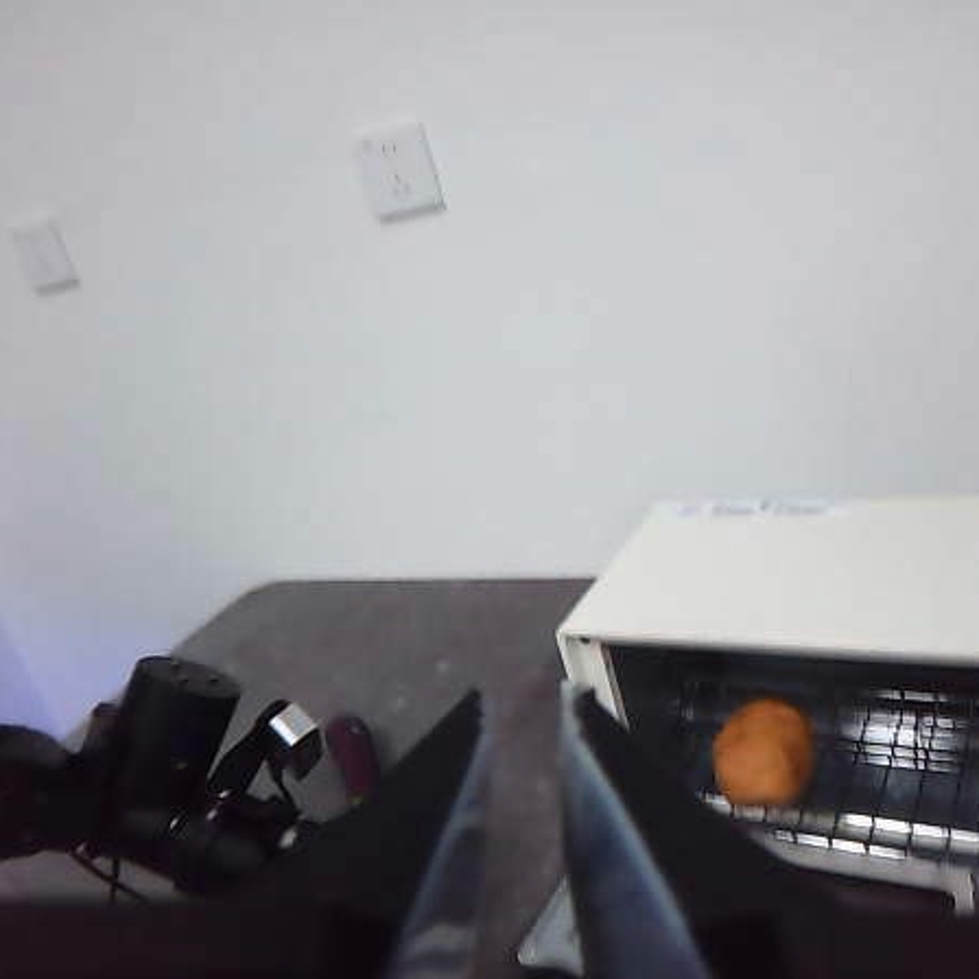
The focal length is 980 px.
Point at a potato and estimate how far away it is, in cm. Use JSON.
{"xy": [765, 750], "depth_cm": 67.8}
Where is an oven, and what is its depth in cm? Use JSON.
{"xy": [870, 573], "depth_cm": 67.7}
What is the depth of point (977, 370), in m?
0.924
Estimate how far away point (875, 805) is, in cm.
69.6
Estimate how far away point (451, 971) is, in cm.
10.2
